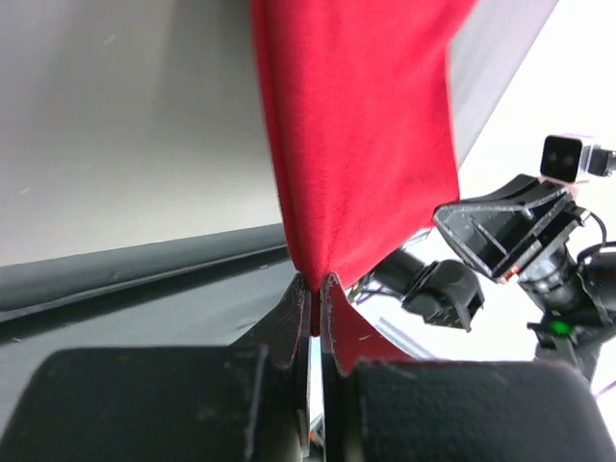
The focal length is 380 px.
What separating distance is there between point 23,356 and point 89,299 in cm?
3.5

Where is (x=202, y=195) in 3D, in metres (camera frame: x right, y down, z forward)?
(-0.062, -0.020, 0.212)

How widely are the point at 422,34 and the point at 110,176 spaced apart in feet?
0.76

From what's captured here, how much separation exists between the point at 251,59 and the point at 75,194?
0.10 metres

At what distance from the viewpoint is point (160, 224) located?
0.649ft

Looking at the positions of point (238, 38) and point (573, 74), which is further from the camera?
point (573, 74)

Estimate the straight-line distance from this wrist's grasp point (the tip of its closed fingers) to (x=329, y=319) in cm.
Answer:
5.5

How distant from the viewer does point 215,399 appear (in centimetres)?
3.1

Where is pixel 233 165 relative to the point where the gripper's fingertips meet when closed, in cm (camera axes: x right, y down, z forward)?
(-4.7, -5.8, 6.8)

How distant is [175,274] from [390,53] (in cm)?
19.8

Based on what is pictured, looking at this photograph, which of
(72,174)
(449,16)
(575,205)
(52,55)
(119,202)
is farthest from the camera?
(575,205)

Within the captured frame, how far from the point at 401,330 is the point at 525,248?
0.59m

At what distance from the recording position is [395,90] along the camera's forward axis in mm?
257

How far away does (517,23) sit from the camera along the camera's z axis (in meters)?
0.50

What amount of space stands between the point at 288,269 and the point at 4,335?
0.712 ft

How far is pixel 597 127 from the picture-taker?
2.100ft

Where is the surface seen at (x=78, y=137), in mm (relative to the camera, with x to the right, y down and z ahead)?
(-89, -36, 141)

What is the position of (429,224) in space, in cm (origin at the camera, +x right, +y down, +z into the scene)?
(9.7, -0.6, 31.2)

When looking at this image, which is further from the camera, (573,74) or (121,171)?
(573,74)

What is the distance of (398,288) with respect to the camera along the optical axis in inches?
20.31

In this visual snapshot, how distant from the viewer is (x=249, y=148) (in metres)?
0.22

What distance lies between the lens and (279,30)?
0.534 feet

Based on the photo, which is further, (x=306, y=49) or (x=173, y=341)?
(x=173, y=341)

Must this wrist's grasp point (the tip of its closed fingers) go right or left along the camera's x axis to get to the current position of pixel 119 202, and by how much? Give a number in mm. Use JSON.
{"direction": "left", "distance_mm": 89}

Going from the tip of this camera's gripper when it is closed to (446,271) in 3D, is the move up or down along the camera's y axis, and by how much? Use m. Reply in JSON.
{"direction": "down", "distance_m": 0.034}

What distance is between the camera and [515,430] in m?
0.03

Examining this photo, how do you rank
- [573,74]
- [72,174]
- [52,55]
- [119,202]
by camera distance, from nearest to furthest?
[52,55] < [72,174] < [119,202] < [573,74]
